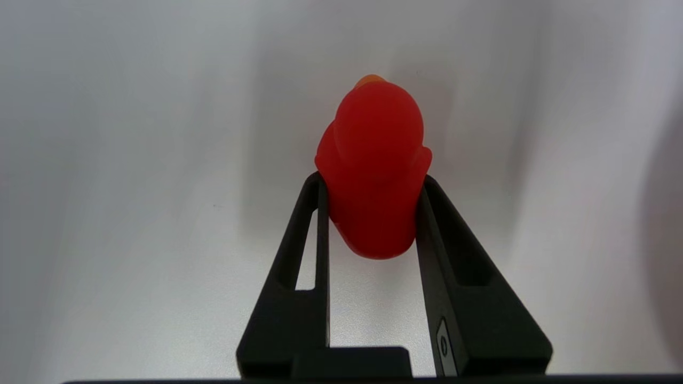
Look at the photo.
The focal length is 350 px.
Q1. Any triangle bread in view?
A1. no

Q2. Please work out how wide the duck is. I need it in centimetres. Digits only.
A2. 3.5

